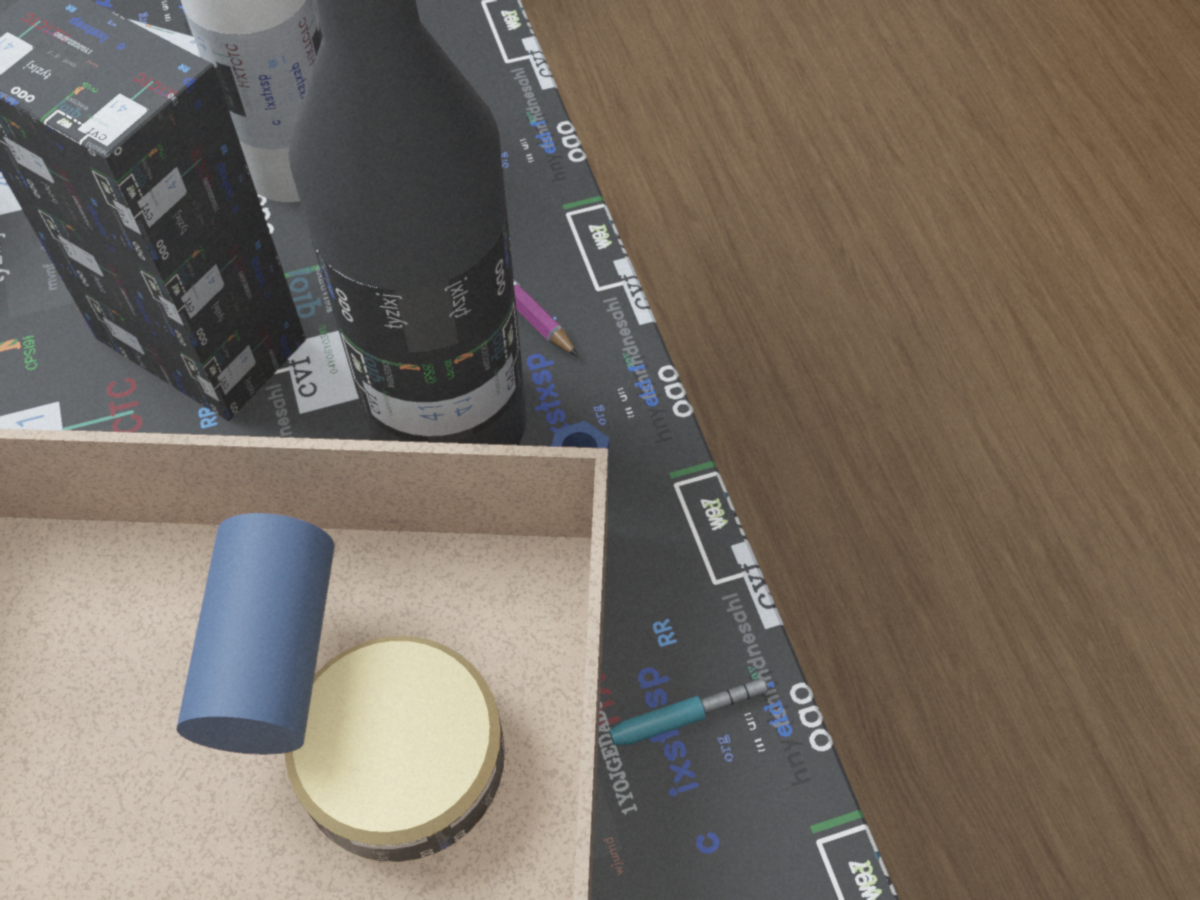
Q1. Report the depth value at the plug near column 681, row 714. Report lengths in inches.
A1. 21.5 in.

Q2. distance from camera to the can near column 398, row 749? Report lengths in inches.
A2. 20.1 in.

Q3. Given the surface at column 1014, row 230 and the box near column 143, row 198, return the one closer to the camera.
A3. The box near column 143, row 198.

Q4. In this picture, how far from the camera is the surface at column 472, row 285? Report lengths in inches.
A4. 19.6 in.

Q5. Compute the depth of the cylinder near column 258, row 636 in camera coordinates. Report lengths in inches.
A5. 19.3 in.

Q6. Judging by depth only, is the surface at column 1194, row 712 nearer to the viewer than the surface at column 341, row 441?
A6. Nope.

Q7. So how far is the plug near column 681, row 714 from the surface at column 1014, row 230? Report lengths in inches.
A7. 60.0 in.

